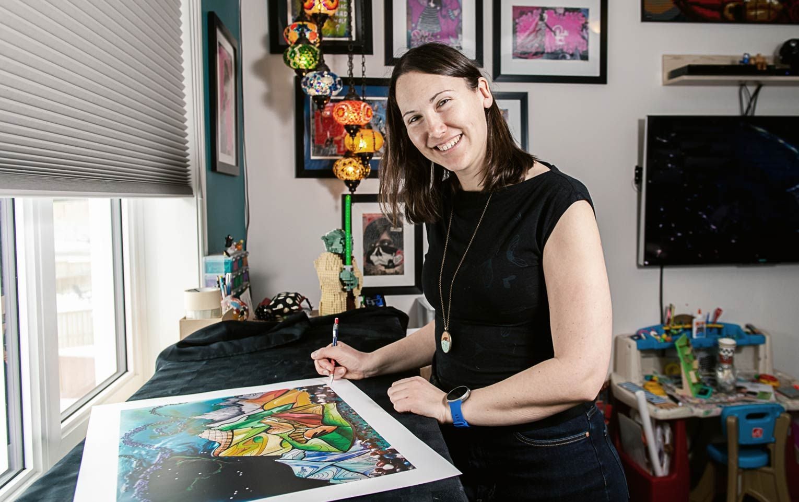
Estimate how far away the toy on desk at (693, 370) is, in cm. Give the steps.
Edges: (678, 337), (706, 398)
True span ≈ 28.9 cm
Span in the image = √((706 − 678)² + (398 − 337)²) = 67 px
Focal length ≈ 600 px
Depth = focal length × true span ÷ span in the image = 600 × 28.9 ÷ 67 = 258.8 cm
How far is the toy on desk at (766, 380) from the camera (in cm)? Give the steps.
Edges: (756, 376), (780, 385)
True span ≈ 11.5 cm
Span in the image = √((780 − 756)² + (385 − 376)²) = 26 px
Depth = focal length × true span ÷ span in the image = 600 × 11.5 ÷ 26 = 265.4 cm
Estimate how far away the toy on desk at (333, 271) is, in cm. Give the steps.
Edges: (334, 229), (341, 312)
True span ≈ 27.4 cm
Span in the image = √((341 − 334)² + (312 − 229)²) = 83 px
Depth = focal length × true span ÷ span in the image = 600 × 27.4 ÷ 83 = 198.1 cm
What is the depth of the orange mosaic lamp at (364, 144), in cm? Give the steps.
Edges: (374, 129), (351, 156)
True span ≈ 13.1 cm
Span in the image = √((374 − 351)² + (156 − 129)²) = 35 px
Depth = focal length × true span ÷ span in the image = 600 × 13.1 ÷ 35 = 224.6 cm
